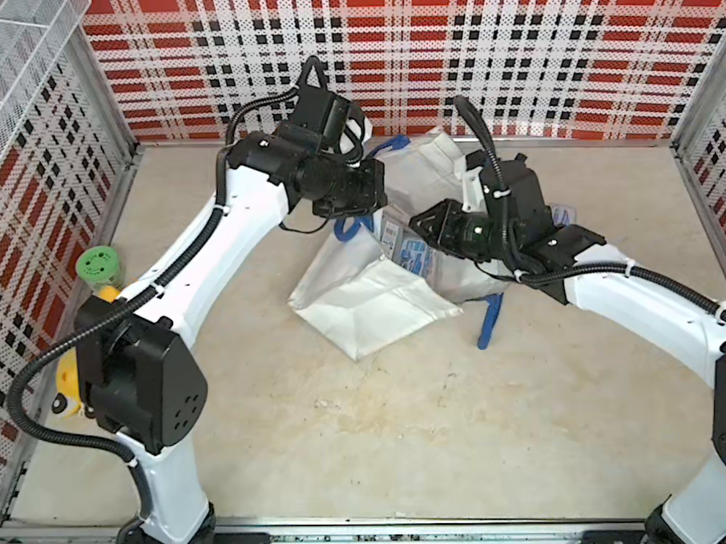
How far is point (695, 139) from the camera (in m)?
1.220
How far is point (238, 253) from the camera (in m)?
0.547
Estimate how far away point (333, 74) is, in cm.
116.3
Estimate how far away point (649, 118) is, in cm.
123.5
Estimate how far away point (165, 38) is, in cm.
107.5
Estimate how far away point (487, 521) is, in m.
0.796
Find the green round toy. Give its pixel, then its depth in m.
(98, 264), 0.995 m
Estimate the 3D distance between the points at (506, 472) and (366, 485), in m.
0.199
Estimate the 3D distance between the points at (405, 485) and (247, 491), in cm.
22.0
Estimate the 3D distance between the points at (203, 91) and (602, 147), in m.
0.848
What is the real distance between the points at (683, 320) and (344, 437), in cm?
53.0
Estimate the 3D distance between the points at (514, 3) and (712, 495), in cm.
79.1
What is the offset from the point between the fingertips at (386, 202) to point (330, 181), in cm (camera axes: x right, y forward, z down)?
-6.7, -14.6, -2.5
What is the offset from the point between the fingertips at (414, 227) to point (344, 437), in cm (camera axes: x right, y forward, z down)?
-10.3, 0.0, 30.8
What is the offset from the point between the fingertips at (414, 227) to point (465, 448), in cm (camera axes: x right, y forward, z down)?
7.4, -0.7, 32.0
